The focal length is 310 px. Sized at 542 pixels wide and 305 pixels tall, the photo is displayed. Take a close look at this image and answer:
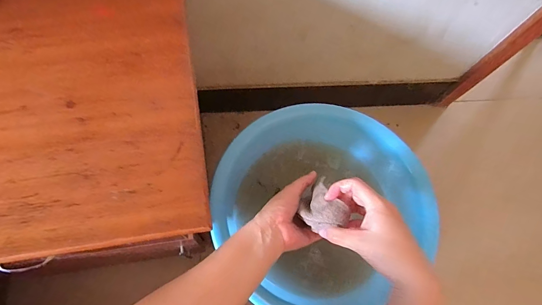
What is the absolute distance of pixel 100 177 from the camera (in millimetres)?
329

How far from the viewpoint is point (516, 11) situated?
0.727 metres

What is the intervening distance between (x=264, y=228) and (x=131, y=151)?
182mm

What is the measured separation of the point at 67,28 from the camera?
0.400m

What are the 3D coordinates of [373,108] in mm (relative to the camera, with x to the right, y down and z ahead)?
(334, -142, 1059)

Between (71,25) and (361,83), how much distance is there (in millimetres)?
756

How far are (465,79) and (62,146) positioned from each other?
1008 millimetres

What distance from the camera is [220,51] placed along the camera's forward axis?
743mm

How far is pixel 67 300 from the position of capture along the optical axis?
75.5 centimetres

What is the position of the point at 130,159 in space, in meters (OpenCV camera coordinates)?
(-0.161, 0.008, 0.342)

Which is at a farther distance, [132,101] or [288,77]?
[288,77]

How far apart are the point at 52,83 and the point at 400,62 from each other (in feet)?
2.654

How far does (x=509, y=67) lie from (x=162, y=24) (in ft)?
3.815

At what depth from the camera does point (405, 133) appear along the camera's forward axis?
3.413 feet

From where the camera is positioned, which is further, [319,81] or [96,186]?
[319,81]

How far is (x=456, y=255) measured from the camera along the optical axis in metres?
1.029

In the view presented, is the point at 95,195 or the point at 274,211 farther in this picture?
the point at 274,211

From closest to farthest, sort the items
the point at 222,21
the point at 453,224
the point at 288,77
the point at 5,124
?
the point at 5,124 → the point at 222,21 → the point at 288,77 → the point at 453,224

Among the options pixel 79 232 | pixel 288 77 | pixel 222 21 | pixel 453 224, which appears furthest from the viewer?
pixel 453 224

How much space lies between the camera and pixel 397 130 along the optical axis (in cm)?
104.5

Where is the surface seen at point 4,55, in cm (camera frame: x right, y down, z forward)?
(-33.3, -12.1, 37.0)

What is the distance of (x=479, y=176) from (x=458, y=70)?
36.9 centimetres

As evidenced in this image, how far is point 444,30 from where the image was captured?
0.775 meters
